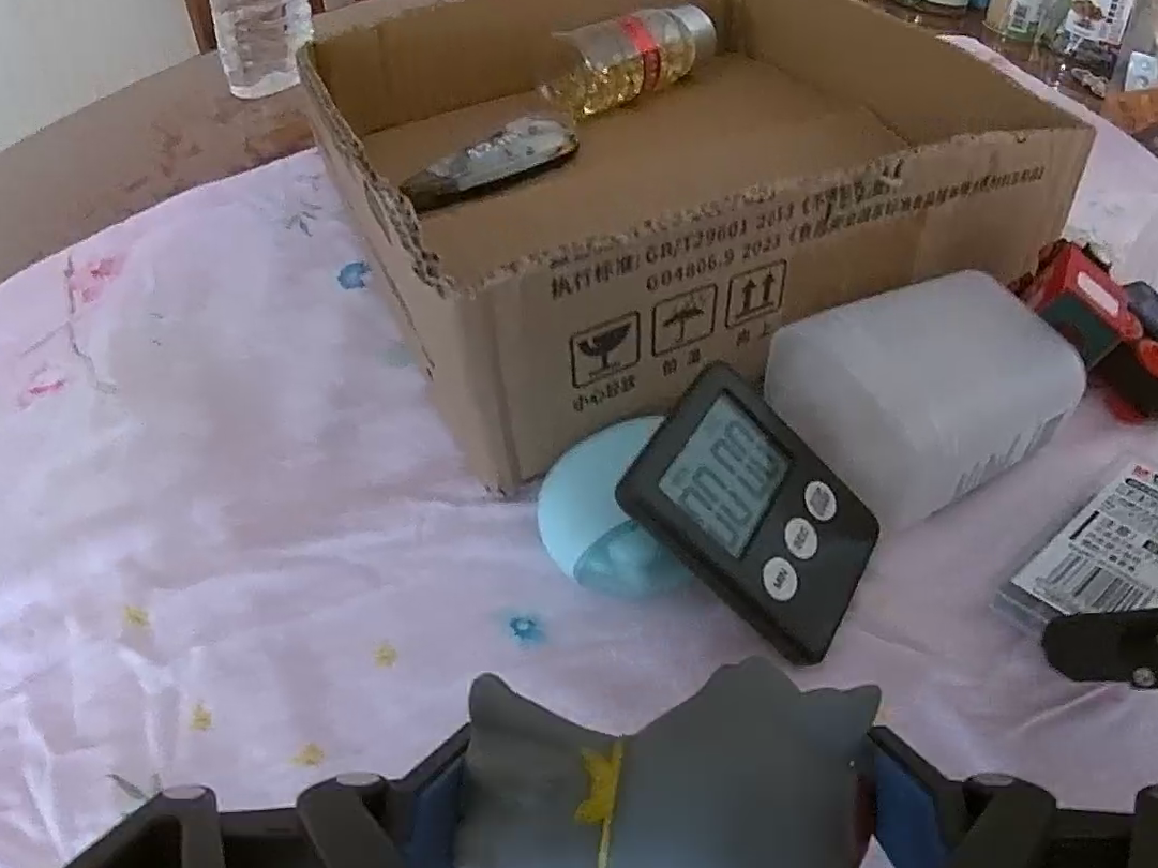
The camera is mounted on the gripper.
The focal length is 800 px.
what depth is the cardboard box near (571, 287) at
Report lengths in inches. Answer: 6.9 in or so.
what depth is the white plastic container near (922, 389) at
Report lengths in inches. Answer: 8.0 in or so.
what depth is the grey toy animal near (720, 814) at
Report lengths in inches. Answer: 4.6 in or so.
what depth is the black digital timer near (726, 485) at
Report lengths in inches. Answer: 7.6 in or so.
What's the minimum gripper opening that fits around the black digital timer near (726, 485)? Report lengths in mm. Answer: 66 mm wide.
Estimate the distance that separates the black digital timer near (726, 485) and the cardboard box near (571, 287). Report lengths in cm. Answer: Around 6.0 cm.
